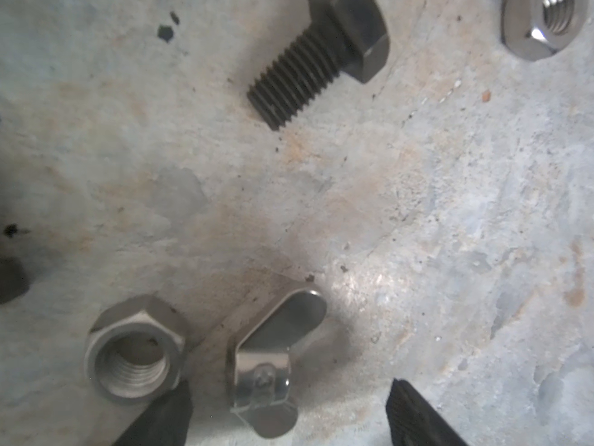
Determine which is closer to the fingertips between the silver nut at column 547, row 4 and the black screw at column 345, row 38.
A) the silver nut
B) the black screw
B

